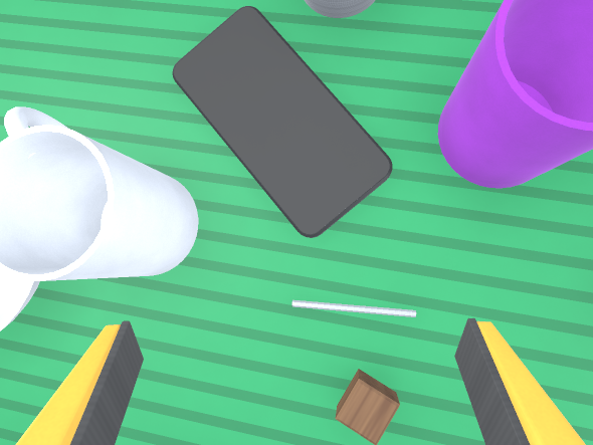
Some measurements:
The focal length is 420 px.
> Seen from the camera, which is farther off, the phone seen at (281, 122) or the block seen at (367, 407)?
the phone
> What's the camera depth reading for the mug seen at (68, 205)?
around 0.257 meters
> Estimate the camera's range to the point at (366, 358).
around 0.260 meters
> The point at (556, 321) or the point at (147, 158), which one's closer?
the point at (556, 321)
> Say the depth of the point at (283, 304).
around 0.271 meters
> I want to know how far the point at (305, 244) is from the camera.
around 0.273 meters
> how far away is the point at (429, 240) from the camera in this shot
around 0.262 meters
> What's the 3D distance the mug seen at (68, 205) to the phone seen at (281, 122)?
around 0.140 meters
